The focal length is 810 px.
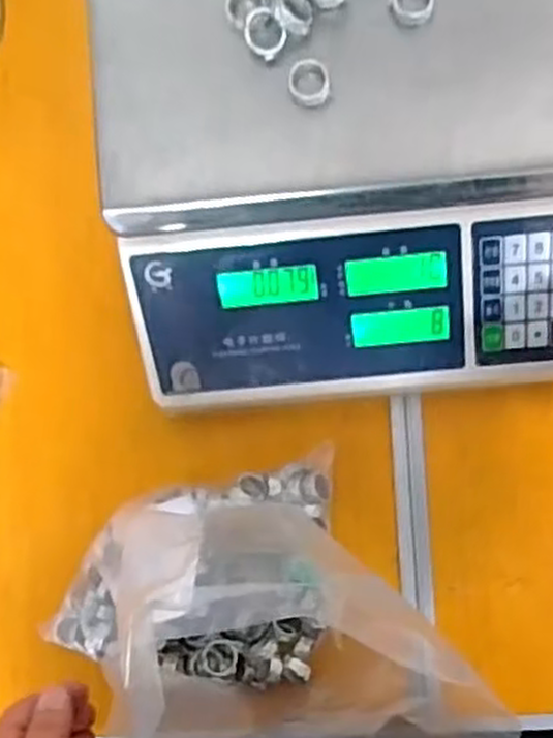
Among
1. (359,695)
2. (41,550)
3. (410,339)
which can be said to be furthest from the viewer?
(41,550)

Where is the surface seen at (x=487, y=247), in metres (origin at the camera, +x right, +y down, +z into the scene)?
(0.117, -0.066, 0.451)

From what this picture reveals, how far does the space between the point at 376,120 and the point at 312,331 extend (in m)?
0.12

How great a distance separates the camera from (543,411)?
0.49 metres

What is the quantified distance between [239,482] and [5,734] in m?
0.19

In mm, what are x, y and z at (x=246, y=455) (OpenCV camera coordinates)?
(-19, 57, 533)

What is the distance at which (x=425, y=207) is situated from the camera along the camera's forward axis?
438 millimetres

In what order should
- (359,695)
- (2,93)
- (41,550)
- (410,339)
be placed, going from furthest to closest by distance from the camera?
(2,93) > (41,550) > (410,339) > (359,695)

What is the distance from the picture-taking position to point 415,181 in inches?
17.17

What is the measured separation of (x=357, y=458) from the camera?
1.687 feet

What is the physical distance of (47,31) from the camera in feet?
1.95

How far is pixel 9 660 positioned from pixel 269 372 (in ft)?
0.82

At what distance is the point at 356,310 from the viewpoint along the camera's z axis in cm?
47.5

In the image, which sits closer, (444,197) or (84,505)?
(444,197)

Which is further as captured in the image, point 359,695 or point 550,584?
point 550,584

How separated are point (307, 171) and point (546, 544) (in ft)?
0.87

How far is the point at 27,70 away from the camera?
59.4cm

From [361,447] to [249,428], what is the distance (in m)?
0.07

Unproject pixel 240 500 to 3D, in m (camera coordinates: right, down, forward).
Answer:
(-0.021, 0.081, 0.492)

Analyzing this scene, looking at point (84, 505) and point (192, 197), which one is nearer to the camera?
point (192, 197)

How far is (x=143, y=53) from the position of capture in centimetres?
45.5

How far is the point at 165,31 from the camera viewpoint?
456 mm

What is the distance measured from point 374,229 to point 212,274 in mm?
94
